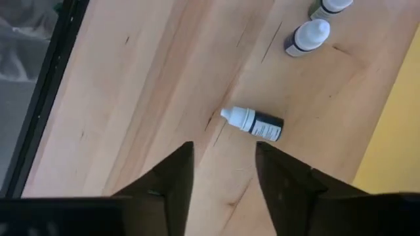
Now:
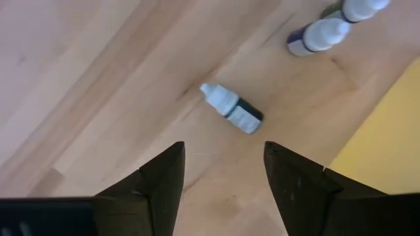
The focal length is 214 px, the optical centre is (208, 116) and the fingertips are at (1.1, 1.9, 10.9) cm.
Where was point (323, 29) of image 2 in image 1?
[308, 32]
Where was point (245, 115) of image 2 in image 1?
[266, 126]
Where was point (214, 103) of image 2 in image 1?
[236, 124]
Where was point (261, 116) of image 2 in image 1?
[281, 122]
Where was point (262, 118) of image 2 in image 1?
[282, 124]
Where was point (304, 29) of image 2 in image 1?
[294, 35]
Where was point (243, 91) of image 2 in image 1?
[258, 104]
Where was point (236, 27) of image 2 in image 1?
[235, 51]
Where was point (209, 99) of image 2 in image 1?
[230, 121]
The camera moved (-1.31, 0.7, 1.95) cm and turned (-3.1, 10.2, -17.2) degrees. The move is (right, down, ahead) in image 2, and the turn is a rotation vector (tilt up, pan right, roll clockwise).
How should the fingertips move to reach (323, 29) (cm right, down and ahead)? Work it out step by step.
In image 1: (308, 32)
Lens distortion: small
Corrected for the turn = (308, 32) rotated by (3.1, -10.2, 17.2) degrees = (287, 52)
Parallax in x = 287 − 323 = -36 px
Pixels from centre = 287 − 208 = 79 px
Depth = (focal length × move right − pixels from centre × move ahead) / parallax = (214 × (-1.31) − 79 × 1.95) / (-36) = (-280.34 − 154.05) / (-36) = -434.39 / (-36) = 12.1 cm
Right of the camera = (x − centre x) × depth / focal length = (323 − 208) × 12.1 / 214 = 6.5 cm
Down from the camera = (y − centre y) × depth / focal length = (29 − 116) × 12.1 / 214 = -4.9 cm
From the fingertips = (right, down, depth) − fingertips = (6.5, -4.9, 12.1) − (1.1, 1.9, 10.9) = (5.4, -6.8, 1.2) cm
If I closed now, would that point be between the fingertips? no
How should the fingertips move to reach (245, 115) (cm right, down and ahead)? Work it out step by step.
In image 1: (266, 126)
Lens distortion: small
Corrected for the turn = (266, 126) rotated by (3.1, -10.2, 17.2) degrees = (223, 125)
Parallax in x = 223 − 245 = -22 px
Pixels from centre = 223 − 208 = 15 px
Depth = (focal length × move right − pixels from centre × move ahead) / parallax = (214 × (-1.31) − 15 × 1.95) / (-22) = (-280.34 − 29.25) / (-22) = -309.59 / (-22) = 14.1 cm
Right of the camera = (x − centre x) × depth / focal length = (245 − 208) × 14.1 / 214 = 2.4 cm
Down from the camera = (y − centre y) × depth / focal length = (115 − 116) × 14.1 / 214 = -0.1 cm
From the fingertips = (right, down, depth) − fingertips = (2.4, -0.1, 14.1) − (1.1, 1.9, 10.9) = (1.3, -2.0, 3.2) cm
If I closed now, would that point be between the fingertips? no
